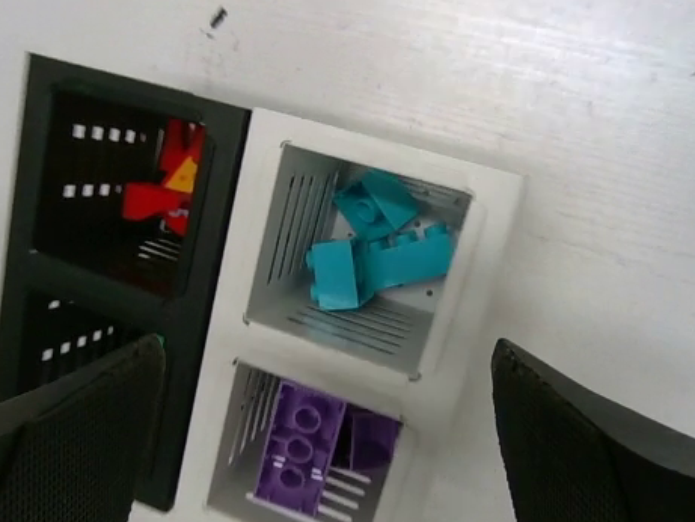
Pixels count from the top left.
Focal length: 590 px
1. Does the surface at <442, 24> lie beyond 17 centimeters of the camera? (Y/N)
Y
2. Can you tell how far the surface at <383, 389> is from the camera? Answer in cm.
approximately 23.2 centimeters
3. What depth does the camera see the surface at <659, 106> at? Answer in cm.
approximately 30.9 centimeters
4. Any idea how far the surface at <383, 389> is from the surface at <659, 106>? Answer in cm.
approximately 21.3 centimeters
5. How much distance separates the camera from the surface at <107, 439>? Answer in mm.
approximately 115 millimeters
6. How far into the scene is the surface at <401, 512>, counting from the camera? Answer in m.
approximately 0.237 meters
